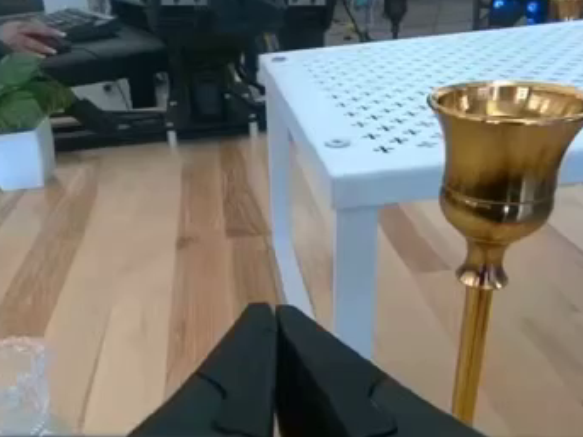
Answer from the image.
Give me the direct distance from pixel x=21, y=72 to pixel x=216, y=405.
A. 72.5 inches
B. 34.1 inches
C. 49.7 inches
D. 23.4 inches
D. 23.4 inches
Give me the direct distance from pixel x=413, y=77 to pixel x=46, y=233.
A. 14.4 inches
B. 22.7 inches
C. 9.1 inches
A. 14.4 inches
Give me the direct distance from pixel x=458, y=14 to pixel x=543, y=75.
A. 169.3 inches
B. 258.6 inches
A. 169.3 inches
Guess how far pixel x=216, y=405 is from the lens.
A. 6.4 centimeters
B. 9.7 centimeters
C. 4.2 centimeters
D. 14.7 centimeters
A. 6.4 centimeters
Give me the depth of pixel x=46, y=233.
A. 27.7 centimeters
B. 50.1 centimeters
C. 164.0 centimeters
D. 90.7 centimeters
B. 50.1 centimeters
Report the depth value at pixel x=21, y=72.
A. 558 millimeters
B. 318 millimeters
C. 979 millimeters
A. 558 millimeters
